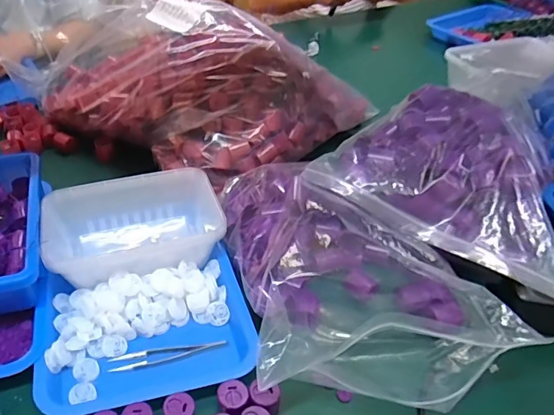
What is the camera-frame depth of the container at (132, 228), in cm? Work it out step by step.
Edge pixels: (40, 249), (224, 212)
Real span across the view: about 23.5 cm
Apparent span = sqrt((224 - 40)^2 + (249 - 212)^2) = 188 px
Focal length: about 450 px
Distance = focal length * real span / apparent span = 450 * 23.5 / 188 = 56.2 cm
